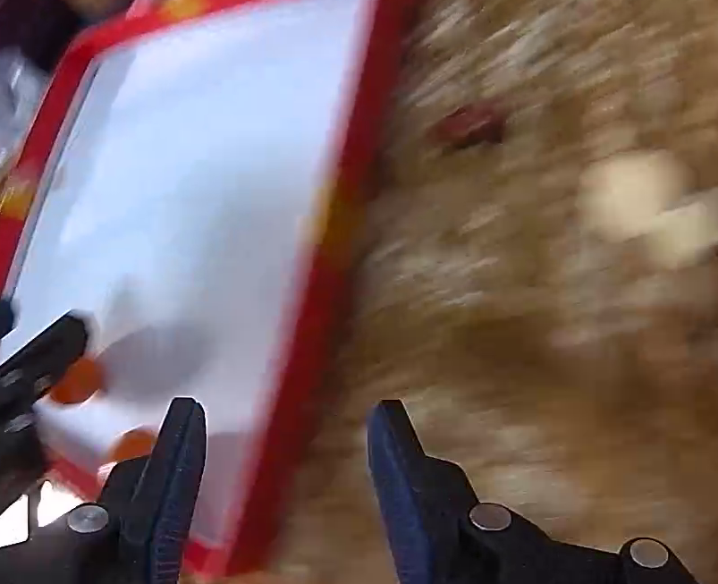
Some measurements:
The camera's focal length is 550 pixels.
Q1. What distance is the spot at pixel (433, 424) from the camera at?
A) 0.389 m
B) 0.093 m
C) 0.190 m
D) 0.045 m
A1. C

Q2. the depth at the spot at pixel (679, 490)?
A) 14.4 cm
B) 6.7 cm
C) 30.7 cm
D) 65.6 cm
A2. A

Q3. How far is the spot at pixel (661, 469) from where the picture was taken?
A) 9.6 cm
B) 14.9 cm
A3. B

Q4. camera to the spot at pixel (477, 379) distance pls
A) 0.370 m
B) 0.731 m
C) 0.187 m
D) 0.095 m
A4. C

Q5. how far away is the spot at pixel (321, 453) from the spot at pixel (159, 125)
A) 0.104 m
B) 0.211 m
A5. B

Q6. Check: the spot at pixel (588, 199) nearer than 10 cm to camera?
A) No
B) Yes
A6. A

